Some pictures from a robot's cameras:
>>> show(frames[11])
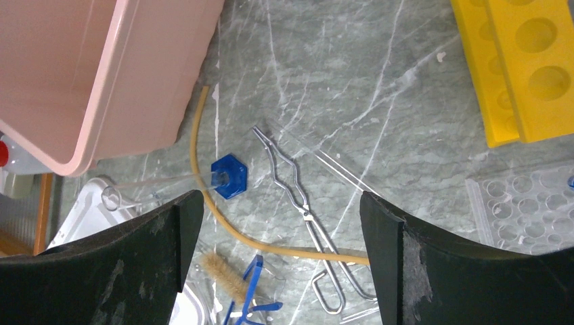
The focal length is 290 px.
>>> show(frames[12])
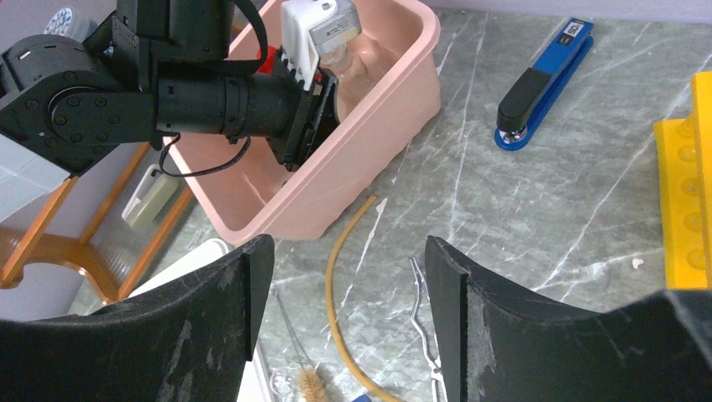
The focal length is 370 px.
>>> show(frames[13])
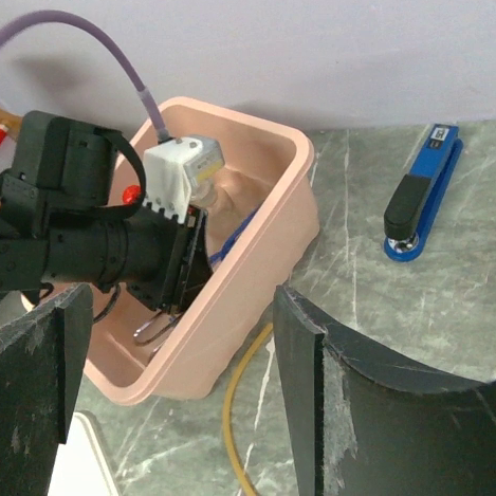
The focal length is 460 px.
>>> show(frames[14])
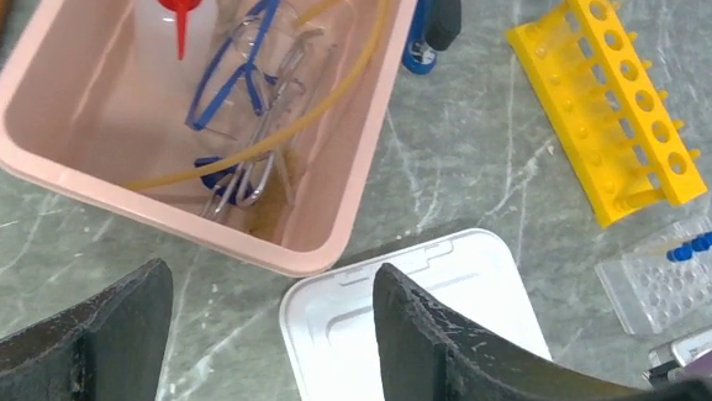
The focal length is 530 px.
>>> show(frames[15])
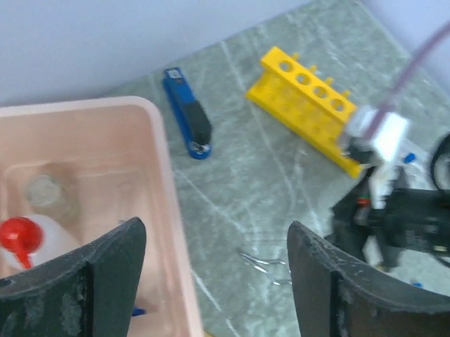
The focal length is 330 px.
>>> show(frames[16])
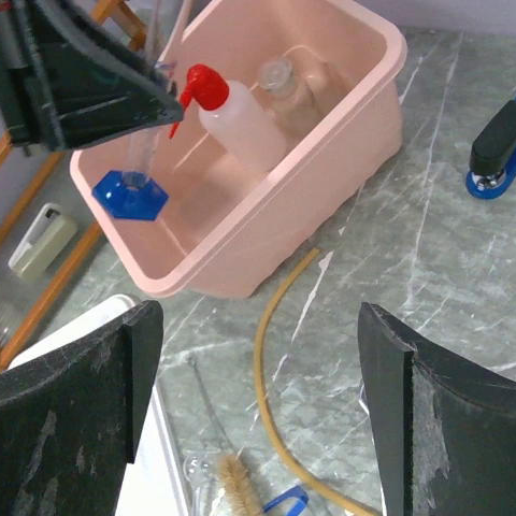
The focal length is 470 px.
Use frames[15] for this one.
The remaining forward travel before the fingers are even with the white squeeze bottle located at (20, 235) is 7 centimeters.
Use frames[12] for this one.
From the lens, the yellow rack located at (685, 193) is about 32 centimeters away.
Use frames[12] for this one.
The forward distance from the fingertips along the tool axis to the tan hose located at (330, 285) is 13 centimeters.
